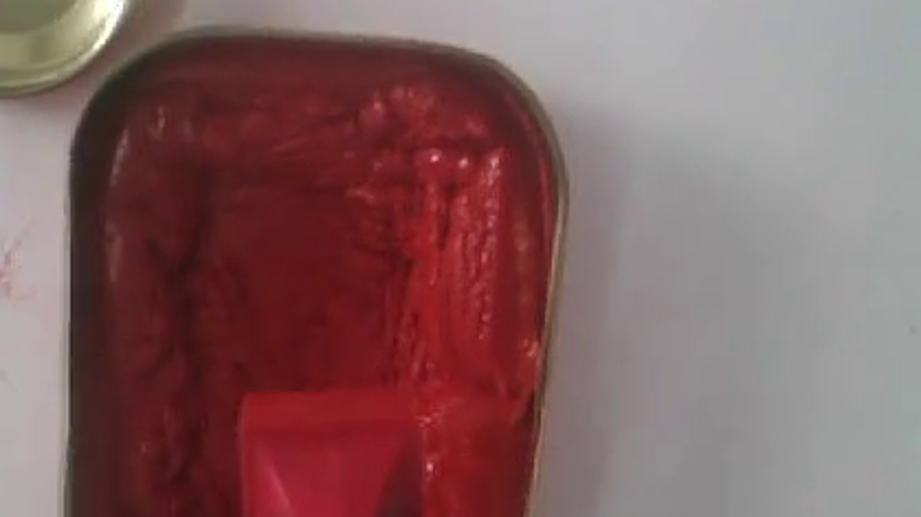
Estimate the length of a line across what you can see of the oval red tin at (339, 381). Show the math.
Real span ≈ 8.7 cm
Edge pixels: (69, 376), (544, 385)
Apparent span = √((544 - 69)² + (385 - 376)²) = 475 px
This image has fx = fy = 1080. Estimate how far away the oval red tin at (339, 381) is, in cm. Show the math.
Depth = focal length × real span / apparent span = 1080 × 8.7 / 475 = 19.8 cm
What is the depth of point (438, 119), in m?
0.191
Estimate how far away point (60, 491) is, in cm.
21.1
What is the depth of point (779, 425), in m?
0.212
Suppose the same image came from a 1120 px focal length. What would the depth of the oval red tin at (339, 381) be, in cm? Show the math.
Depth = focal length × real span / apparent span = 1120 × 8.7 / 475 = 20.5 cm
